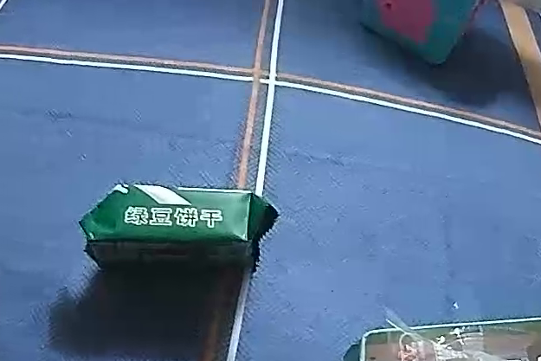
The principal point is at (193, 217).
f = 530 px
Measured from the camera, what are the coordinates of the green snack packet along x right, y down, z forward? Please use millimetres.
=> (-24, -5, 217)
